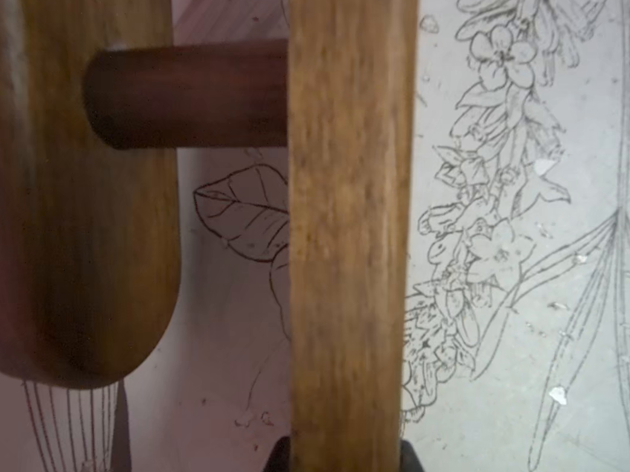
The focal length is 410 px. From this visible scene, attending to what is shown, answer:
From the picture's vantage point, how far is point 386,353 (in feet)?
0.219

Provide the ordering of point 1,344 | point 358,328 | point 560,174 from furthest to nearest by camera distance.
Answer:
point 560,174 → point 1,344 → point 358,328

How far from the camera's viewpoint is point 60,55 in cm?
8.2

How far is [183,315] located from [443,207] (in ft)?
0.297

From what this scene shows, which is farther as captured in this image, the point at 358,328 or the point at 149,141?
the point at 149,141

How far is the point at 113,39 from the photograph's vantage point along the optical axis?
3.74 inches

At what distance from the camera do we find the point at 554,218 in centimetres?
12.8

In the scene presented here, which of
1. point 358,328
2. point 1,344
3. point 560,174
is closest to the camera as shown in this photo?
point 358,328

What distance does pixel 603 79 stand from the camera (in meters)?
0.128

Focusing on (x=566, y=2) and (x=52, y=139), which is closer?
(x=52, y=139)

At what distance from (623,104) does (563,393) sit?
0.301 feet

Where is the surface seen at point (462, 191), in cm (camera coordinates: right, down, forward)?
(4.9, -1.4, 13.1)

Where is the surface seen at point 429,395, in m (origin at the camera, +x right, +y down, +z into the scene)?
(0.037, 0.048, 0.129)

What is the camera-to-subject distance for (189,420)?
13.5 centimetres

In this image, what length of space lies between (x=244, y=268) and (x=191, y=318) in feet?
0.075

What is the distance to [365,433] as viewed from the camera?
0.225 feet

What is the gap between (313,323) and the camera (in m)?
0.067

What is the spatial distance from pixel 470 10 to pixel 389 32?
9.4 centimetres

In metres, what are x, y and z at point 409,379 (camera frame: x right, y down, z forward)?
(0.031, 0.043, 0.130)

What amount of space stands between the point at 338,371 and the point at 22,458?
0.420ft

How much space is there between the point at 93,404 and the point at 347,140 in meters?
0.124

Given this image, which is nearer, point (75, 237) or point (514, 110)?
point (75, 237)

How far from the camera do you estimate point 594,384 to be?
0.126 m
